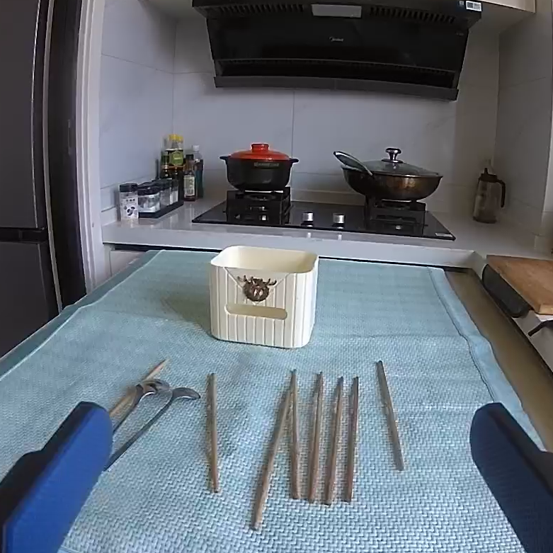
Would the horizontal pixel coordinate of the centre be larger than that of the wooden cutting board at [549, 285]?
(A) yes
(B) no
B

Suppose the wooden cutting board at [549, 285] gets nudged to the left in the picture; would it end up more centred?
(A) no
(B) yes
B

